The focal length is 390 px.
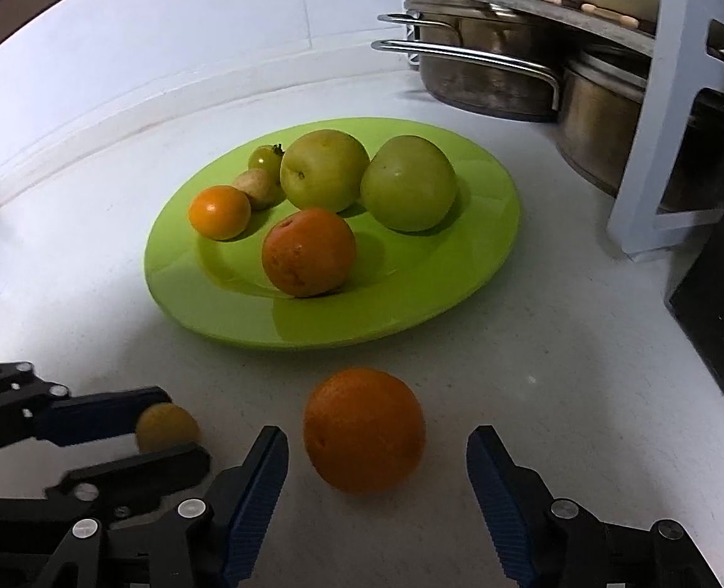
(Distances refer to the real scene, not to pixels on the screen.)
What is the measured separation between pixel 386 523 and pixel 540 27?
0.360 metres

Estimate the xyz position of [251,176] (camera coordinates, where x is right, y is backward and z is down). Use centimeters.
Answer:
(-6.8, -22.5, -7.3)

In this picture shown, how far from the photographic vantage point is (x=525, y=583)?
5.7cm

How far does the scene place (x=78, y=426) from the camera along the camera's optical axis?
0.110 meters

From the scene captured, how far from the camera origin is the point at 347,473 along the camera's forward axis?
103 millimetres

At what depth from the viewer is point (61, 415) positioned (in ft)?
0.343

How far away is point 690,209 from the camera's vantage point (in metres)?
0.171

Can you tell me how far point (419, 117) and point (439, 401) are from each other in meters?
0.285

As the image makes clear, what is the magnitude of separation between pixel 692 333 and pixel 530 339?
9.3 centimetres

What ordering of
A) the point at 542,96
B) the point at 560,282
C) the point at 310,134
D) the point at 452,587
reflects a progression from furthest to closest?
1. the point at 542,96
2. the point at 310,134
3. the point at 560,282
4. the point at 452,587

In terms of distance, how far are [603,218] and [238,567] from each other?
0.261 meters

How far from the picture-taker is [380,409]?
0.105m

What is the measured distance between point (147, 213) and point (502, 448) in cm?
29.5

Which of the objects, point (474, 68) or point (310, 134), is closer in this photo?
point (310, 134)

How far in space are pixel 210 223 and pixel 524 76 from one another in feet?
0.930

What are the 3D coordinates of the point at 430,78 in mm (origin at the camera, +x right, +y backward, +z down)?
(68, -354, -226)

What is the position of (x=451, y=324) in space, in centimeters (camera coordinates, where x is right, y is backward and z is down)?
(4.0, -16.9, 1.3)

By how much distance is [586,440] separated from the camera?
0.123m

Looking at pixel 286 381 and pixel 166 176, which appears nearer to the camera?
pixel 286 381

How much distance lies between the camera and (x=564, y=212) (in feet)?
0.721

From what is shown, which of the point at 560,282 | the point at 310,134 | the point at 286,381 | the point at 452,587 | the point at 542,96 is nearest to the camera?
the point at 452,587

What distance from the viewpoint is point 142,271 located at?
0.730 ft

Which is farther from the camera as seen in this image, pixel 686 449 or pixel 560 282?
pixel 560 282
